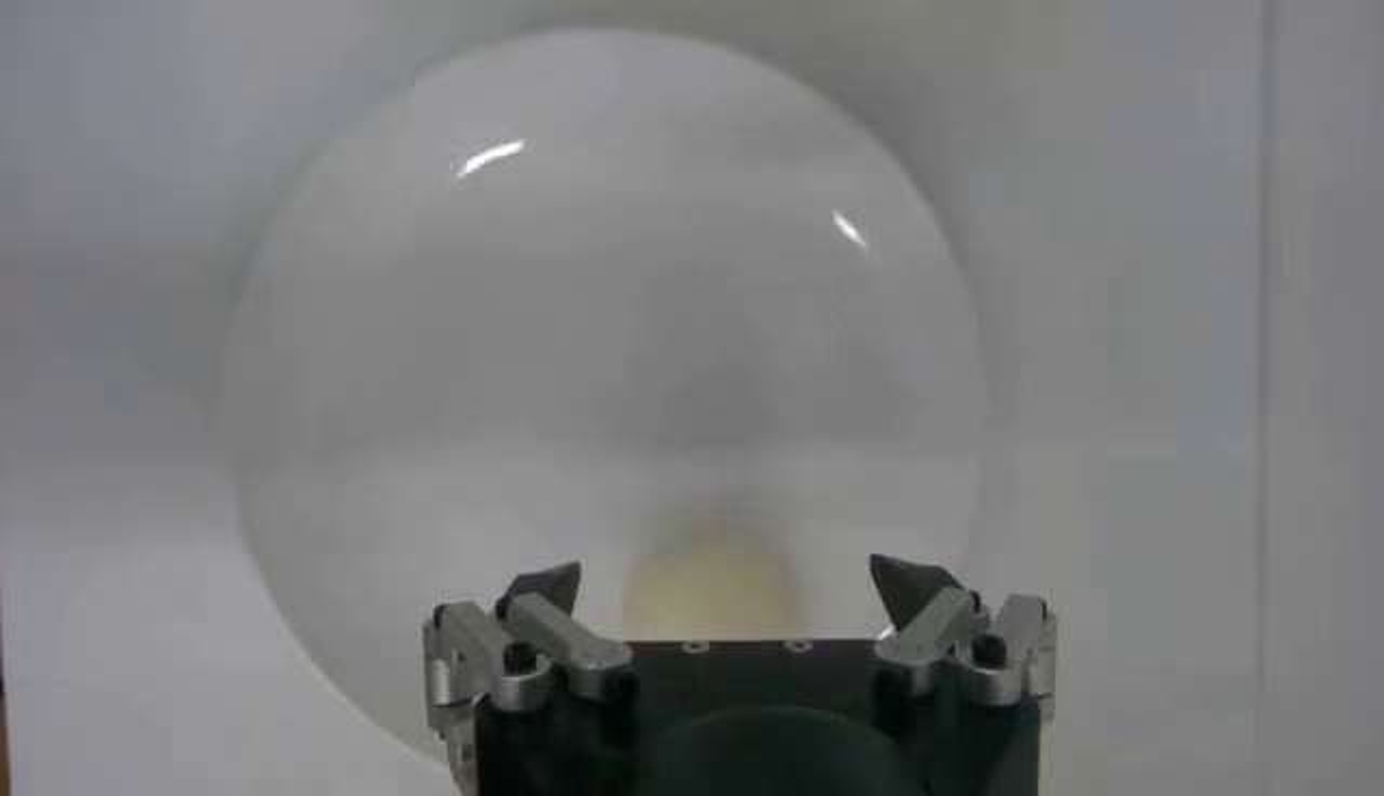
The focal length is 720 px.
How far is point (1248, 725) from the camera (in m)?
0.385
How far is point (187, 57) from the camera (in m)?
0.283
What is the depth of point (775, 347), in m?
0.322
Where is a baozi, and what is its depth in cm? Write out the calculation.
Pixel: (708, 587)
Opposite edges: (628, 574), (794, 574)
Span in pixels = 794 - 628 = 166 px
True span ≈ 7.6 cm
Depth = focal length × true span / span in pixels = 720 × 7.6 / 166 = 33.0 cm
